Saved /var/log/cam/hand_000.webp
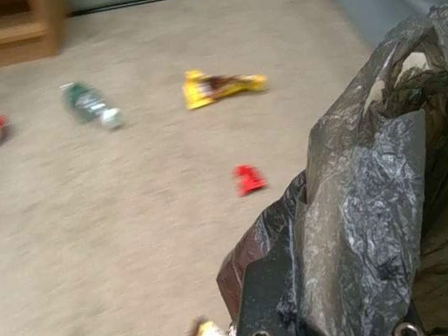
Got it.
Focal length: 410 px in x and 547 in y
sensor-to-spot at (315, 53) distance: 114.5cm.
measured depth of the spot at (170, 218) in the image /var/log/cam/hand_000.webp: 77.6cm.
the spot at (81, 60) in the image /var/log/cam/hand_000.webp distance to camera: 129.9cm.
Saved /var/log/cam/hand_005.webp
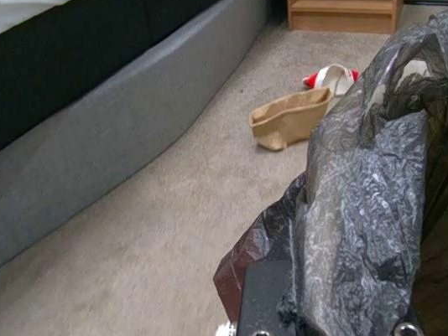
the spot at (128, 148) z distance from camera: 91.7cm.
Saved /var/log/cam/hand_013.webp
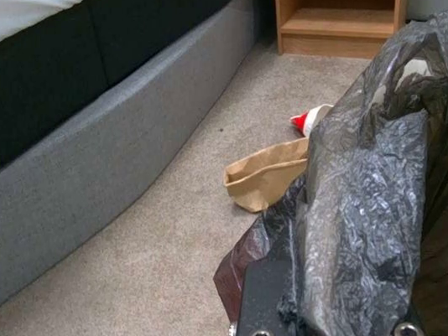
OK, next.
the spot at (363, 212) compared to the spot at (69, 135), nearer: The spot at (363, 212).
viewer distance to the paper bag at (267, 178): 79.6cm.
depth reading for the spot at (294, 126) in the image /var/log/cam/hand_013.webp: 98.5cm.
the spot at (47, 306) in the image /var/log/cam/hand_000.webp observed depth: 68.0cm.
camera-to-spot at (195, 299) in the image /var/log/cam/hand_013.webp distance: 65.0cm.
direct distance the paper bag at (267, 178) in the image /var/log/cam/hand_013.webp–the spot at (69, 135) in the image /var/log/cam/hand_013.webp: 35.1cm.
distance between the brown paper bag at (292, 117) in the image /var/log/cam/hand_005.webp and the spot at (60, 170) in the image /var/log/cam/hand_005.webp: 48.8cm.
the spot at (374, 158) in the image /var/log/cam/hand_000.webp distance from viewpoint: 12.3cm.
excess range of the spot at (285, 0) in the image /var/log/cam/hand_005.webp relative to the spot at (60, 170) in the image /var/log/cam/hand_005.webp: 72.2cm.
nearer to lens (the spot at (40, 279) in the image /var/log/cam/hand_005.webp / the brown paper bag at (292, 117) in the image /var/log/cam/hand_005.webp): The spot at (40, 279) in the image /var/log/cam/hand_005.webp.
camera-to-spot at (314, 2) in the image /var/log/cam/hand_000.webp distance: 138.7cm.
